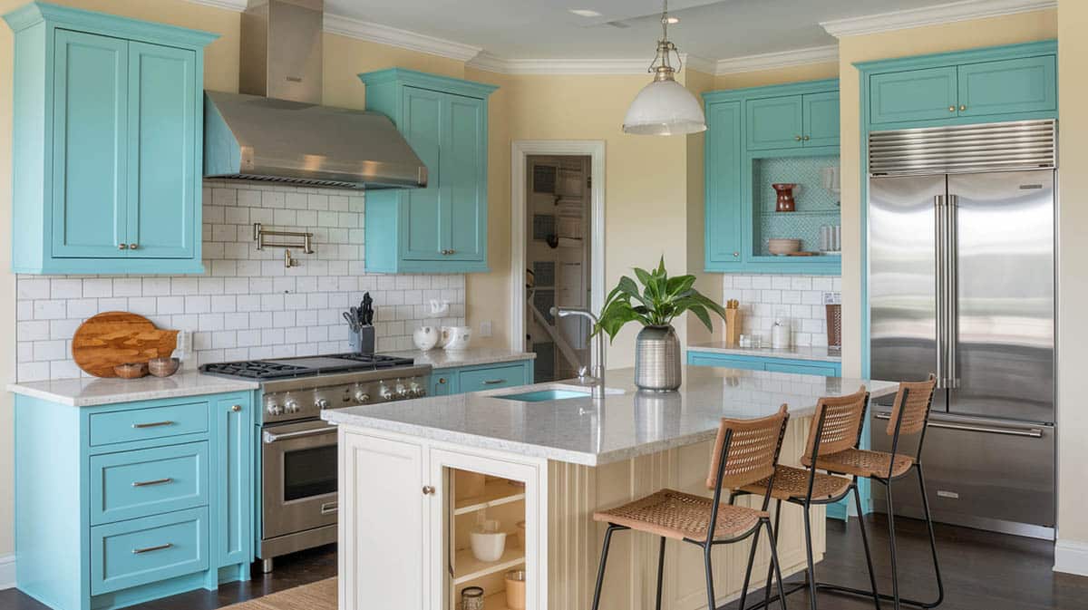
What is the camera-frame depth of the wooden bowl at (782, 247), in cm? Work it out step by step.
Edges: (767, 246), (801, 246)
Physical size parallel to the image plane ≈ 22.2 cm
Size in pixels = 801 − 767 = 34 px
Focal length ≈ 980 px
Depth = focal length × physical size ÷ size in pixels = 980 × 22.2 ÷ 34 = 639.9 cm
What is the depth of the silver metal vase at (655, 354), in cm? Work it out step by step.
Edges: (658, 326), (658, 391)
Physical size parallel to the image plane ≈ 26.5 cm
Size in pixels = 391 − 326 = 65 px
Depth = focal length × physical size ÷ size in pixels = 980 × 26.5 ÷ 65 = 399.5 cm
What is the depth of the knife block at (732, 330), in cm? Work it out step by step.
Edges: (733, 308), (733, 347)
Physical size parallel to the image plane ≈ 27.0 cm
Size in pixels = 347 − 308 = 39 px
Depth = focal length × physical size ÷ size in pixels = 980 × 27.0 ÷ 39 = 678.5 cm
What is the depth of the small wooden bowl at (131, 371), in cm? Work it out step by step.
Edges: (114, 371), (148, 370)
Physical size parallel to the image plane ≈ 15.3 cm
Size in pixels = √((148 − 114)² + (371 − 370)²) = 34 px
Depth = focal length × physical size ÷ size in pixels = 980 × 15.3 ÷ 34 = 441.0 cm
